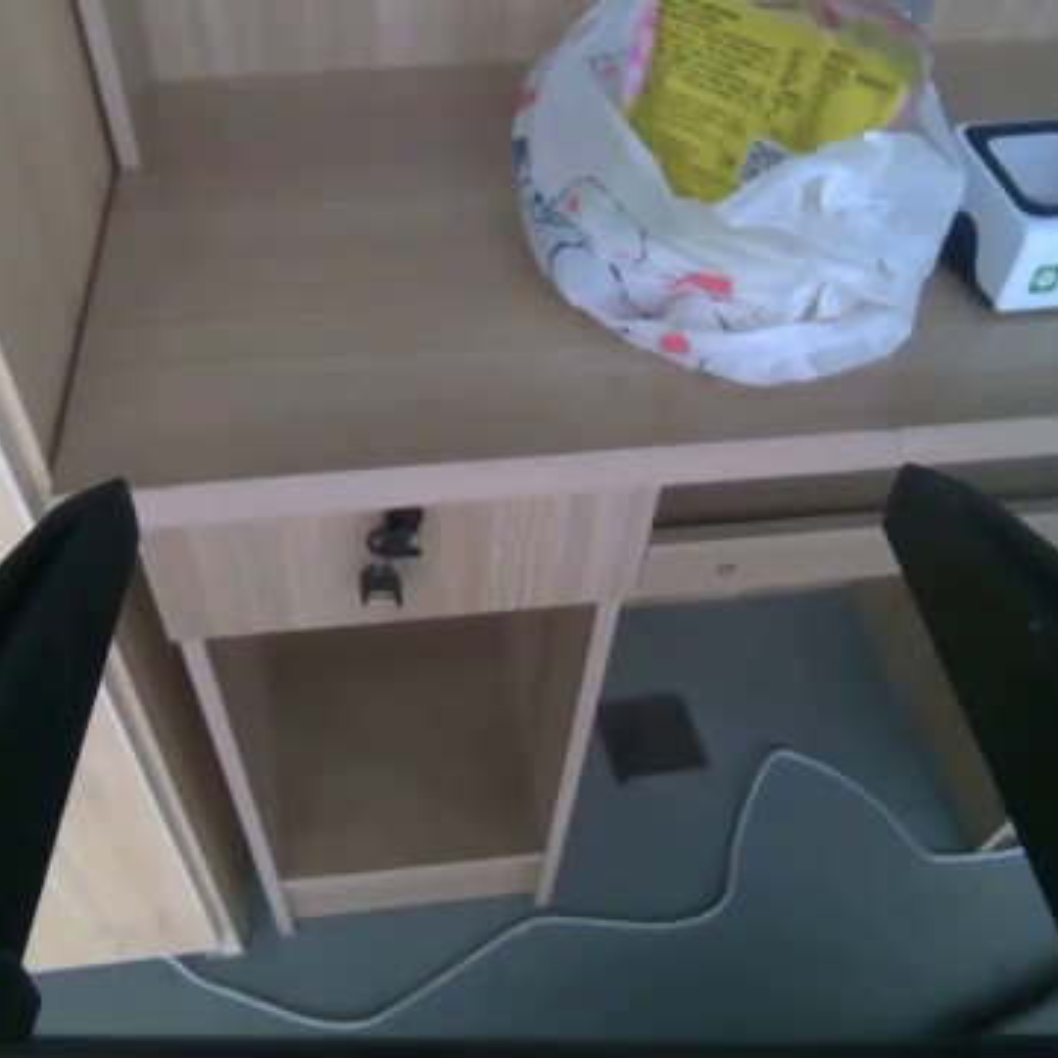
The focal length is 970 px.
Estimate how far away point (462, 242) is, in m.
0.610
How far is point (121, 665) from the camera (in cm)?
60.6
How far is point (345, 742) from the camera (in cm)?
101.2
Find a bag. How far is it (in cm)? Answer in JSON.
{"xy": [753, 283], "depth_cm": 49.0}
